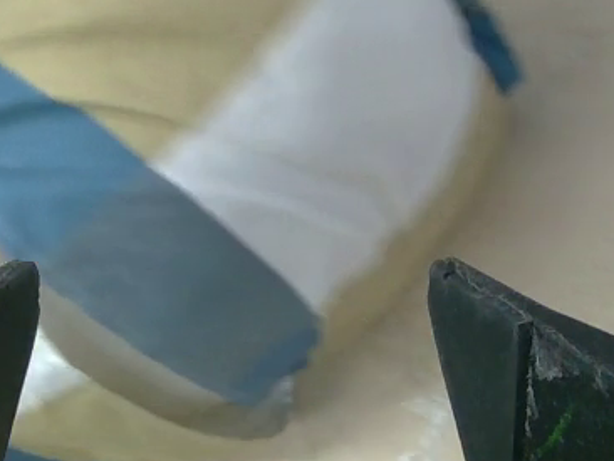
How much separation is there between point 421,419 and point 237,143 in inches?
9.55

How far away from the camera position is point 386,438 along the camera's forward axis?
0.451 metres

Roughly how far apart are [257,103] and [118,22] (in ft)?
0.236

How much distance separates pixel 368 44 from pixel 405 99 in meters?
0.037

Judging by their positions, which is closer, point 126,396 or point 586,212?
point 126,396

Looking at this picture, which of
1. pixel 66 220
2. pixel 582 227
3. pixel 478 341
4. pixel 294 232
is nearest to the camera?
pixel 478 341

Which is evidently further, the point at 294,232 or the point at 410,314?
the point at 410,314

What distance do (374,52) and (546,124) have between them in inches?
7.80

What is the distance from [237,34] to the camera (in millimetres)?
292

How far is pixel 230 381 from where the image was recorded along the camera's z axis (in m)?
0.387

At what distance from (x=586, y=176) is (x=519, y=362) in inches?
14.91

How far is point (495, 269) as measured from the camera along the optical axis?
0.456 meters

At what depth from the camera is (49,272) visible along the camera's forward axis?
284 millimetres

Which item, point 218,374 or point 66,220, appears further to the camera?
point 218,374

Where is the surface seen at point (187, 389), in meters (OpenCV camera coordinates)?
(-0.068, 0.090, 0.370)

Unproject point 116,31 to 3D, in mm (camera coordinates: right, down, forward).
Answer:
(-84, -88, 280)

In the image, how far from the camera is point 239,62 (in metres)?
0.295

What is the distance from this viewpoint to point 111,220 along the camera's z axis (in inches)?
11.31

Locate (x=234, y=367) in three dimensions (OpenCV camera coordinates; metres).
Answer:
(-0.043, 0.079, 0.381)

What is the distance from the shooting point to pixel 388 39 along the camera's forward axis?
12.89 inches

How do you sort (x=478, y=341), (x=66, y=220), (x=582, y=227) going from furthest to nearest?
1. (x=582, y=227)
2. (x=66, y=220)
3. (x=478, y=341)

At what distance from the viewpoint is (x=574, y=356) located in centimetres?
9.5

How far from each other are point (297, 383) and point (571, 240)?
8.26 inches
